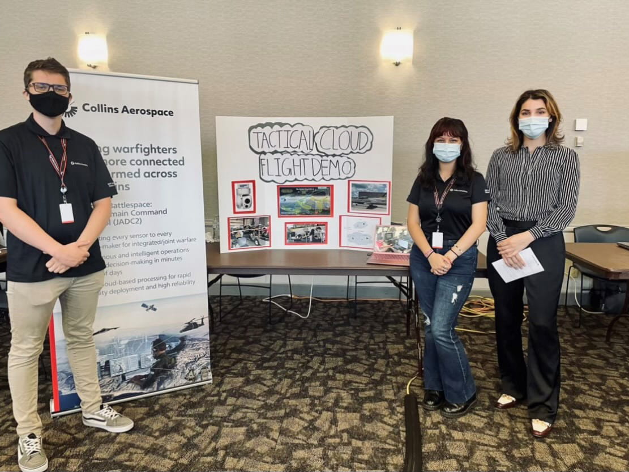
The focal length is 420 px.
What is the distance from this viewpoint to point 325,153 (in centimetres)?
321

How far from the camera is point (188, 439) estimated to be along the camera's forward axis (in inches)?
84.0

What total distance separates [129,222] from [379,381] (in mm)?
1806

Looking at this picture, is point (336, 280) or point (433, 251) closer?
point (433, 251)

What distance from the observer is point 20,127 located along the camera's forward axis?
1.84m

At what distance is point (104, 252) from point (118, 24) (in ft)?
9.36

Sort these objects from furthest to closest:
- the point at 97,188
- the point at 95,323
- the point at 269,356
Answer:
the point at 269,356
the point at 95,323
the point at 97,188

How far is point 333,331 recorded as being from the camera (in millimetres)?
3561

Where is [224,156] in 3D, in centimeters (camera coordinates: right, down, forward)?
(-67, -59, 314)

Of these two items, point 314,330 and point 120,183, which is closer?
point 120,183

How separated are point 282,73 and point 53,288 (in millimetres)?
2953

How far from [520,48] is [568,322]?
2508 millimetres

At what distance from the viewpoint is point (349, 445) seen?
2081 millimetres

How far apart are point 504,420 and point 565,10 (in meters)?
3.57

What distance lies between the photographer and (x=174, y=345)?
8.52 ft

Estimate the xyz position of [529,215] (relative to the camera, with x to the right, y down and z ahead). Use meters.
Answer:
(1.06, -0.10, 2.08)

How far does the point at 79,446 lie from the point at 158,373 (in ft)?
1.85

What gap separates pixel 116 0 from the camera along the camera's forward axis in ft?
13.3

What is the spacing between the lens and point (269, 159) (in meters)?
3.19

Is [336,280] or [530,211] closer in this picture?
[530,211]

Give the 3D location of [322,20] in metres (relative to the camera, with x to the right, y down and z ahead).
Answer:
(0.08, -2.02, 3.95)

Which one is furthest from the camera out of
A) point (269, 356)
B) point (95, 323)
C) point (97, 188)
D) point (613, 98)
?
point (613, 98)

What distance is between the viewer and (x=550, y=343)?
2.10m
